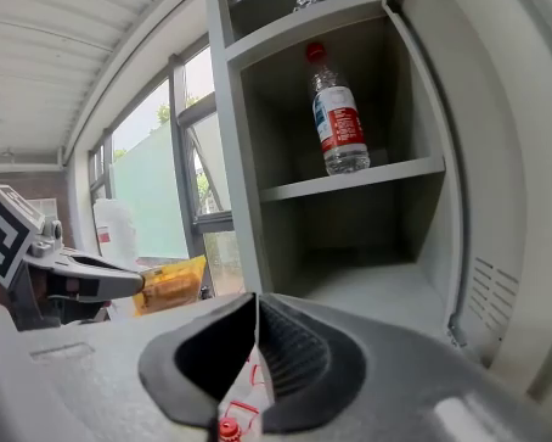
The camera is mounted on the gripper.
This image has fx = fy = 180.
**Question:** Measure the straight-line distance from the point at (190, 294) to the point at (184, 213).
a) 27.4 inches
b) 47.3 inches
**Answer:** b

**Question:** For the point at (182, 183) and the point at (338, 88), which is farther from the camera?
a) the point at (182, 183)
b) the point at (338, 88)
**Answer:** a

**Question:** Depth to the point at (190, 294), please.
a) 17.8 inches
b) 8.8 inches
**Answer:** b

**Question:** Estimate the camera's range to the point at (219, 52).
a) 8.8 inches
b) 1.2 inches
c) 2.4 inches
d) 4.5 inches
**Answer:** a

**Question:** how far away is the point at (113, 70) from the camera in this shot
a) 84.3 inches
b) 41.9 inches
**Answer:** b

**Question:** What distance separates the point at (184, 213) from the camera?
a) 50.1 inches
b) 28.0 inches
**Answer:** a

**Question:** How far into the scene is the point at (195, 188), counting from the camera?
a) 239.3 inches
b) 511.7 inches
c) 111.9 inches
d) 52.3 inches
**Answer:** d

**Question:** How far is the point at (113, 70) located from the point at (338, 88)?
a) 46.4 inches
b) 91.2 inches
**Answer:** b

